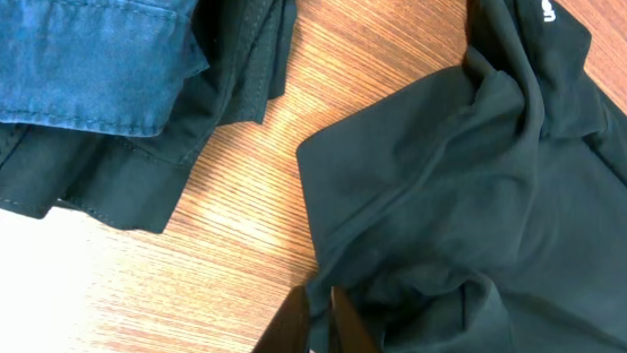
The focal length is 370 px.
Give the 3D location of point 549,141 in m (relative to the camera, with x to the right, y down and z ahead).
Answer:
(0.188, -0.028, 0.286)

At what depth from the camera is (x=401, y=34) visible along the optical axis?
0.245 m

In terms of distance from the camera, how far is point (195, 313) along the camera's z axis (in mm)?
226

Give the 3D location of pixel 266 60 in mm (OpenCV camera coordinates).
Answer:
(-24, -58, 185)

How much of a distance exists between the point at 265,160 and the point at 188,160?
6.5 cm

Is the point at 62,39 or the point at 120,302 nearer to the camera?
the point at 62,39

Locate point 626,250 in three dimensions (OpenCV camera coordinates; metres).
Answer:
(0.301, 0.071, 0.342)

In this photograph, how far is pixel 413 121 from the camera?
0.249 m

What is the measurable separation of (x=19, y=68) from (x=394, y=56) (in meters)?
0.203

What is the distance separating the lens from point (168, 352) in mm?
224

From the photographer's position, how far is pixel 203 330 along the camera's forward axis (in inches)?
9.02

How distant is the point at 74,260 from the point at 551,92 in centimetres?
32.2

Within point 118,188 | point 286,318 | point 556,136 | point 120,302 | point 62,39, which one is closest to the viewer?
point 286,318

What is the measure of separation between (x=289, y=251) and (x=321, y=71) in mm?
117

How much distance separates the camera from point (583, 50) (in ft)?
0.808

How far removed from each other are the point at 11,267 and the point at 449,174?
0.858 feet

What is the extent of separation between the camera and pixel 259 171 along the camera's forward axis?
0.227 m

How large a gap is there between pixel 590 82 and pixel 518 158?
9.2 centimetres

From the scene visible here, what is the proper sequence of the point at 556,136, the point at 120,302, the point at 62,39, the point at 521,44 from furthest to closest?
the point at 556,136 → the point at 521,44 → the point at 120,302 → the point at 62,39

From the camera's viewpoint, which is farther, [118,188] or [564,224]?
[564,224]

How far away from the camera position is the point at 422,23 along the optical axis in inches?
9.82

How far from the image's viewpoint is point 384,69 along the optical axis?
245 millimetres

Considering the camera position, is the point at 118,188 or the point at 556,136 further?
the point at 556,136
